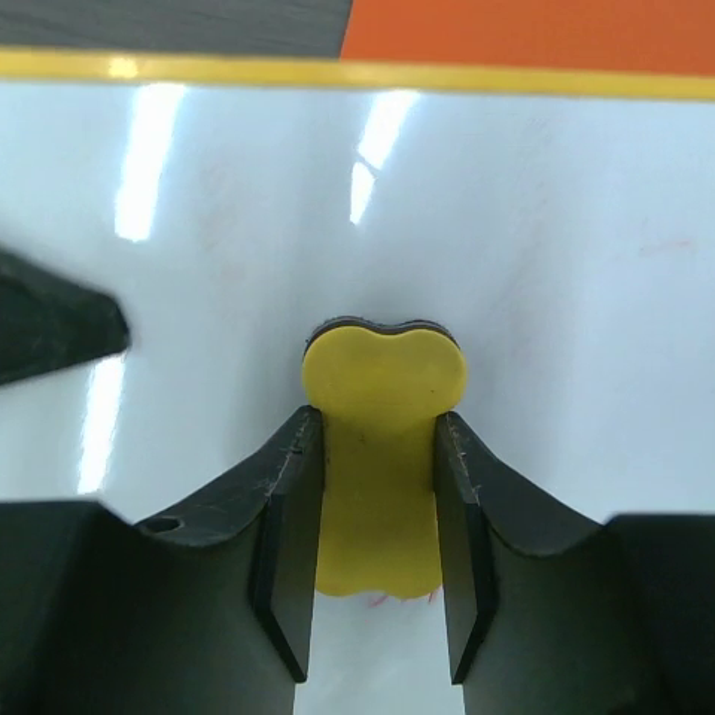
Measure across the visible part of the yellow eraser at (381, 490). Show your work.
Real span ≈ 6.5 cm
Edges: (379, 590), (386, 328)
Span in pixels = sqrt((386 - 379)^2 + (590 - 328)^2) = 262 px
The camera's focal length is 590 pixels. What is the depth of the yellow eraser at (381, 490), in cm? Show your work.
Depth = focal length * real span / span in pixels = 590 * 6.5 / 262 = 14.6 cm
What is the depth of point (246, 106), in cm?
13.3
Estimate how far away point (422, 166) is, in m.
0.140
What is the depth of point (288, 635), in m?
0.091
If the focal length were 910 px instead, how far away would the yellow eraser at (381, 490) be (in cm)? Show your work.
Depth = focal length * real span / span in pixels = 910 * 6.5 / 262 = 22.6 cm
